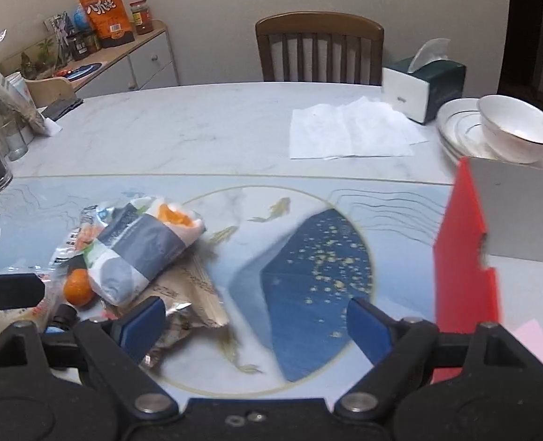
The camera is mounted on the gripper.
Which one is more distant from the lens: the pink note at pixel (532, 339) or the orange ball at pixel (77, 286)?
the orange ball

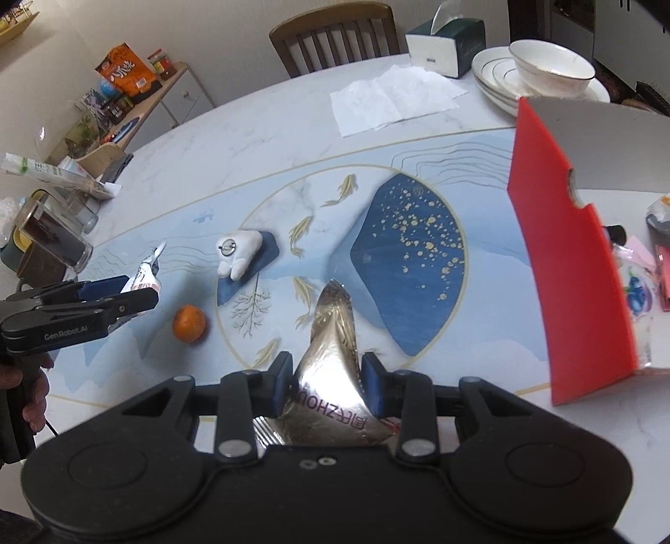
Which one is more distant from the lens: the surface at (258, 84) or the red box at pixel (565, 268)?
the surface at (258, 84)

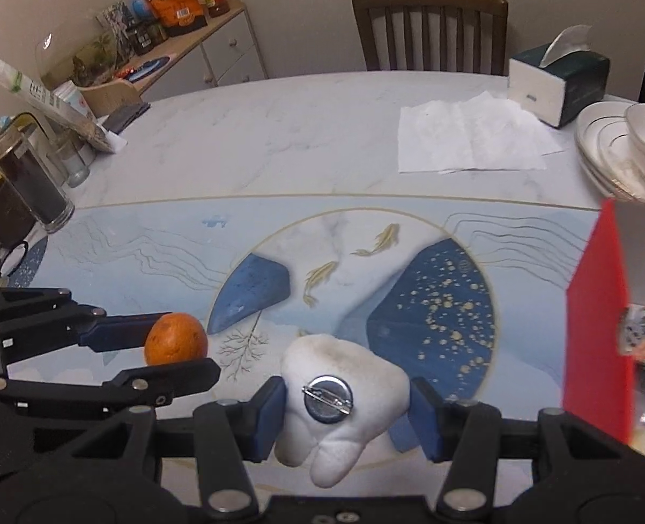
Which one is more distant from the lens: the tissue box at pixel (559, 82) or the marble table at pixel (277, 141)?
the marble table

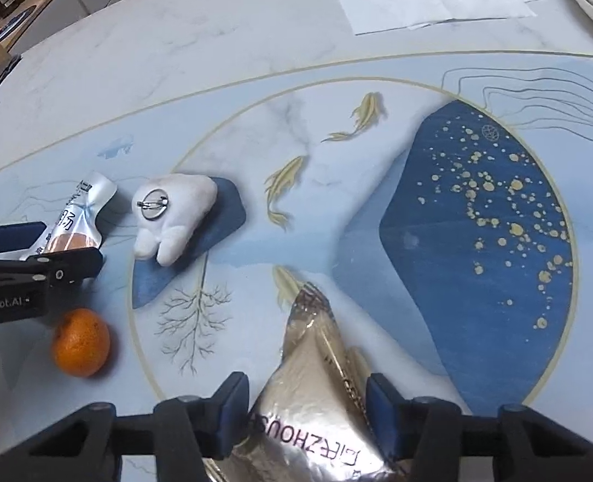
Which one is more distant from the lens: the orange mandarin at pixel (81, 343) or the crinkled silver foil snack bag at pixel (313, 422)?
the orange mandarin

